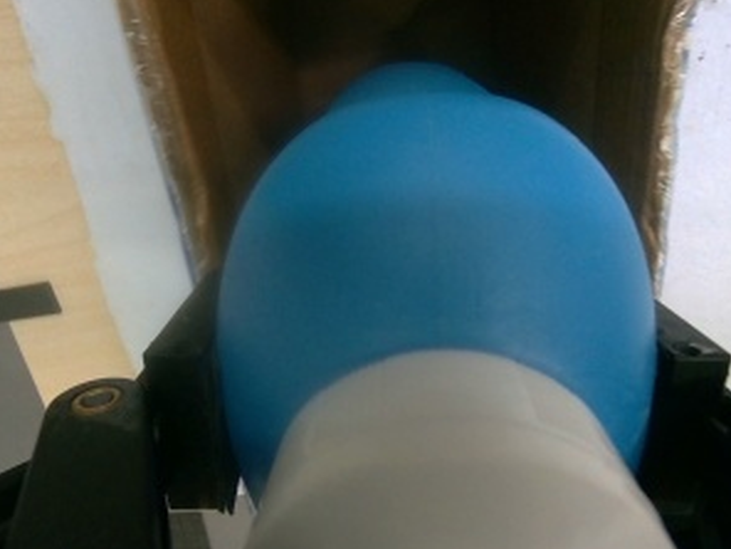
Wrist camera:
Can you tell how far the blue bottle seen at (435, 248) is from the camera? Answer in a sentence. From the viewpoint of this photo, the blue bottle seen at (435, 248) is 69mm away.
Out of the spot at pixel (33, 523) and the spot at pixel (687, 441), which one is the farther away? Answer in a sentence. For the spot at pixel (33, 523) versus the spot at pixel (687, 441), the deeper object is the spot at pixel (687, 441).
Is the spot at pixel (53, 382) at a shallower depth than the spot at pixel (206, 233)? No.
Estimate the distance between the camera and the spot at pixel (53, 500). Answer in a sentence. The camera is separated from the spot at pixel (53, 500) by 55mm.
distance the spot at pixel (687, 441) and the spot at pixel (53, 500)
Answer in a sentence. The distance separating the spot at pixel (687, 441) and the spot at pixel (53, 500) is roughly 84mm.
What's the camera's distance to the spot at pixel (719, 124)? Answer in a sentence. The spot at pixel (719, 124) is at a depth of 253mm.
